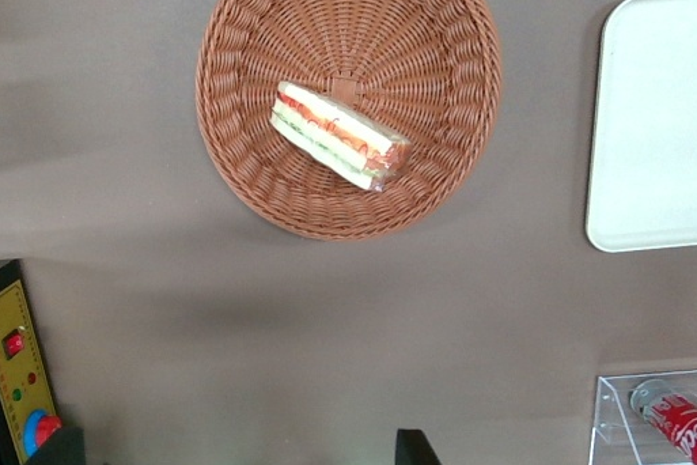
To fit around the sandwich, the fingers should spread 5.7 cm.
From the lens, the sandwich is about 46.5 cm away.
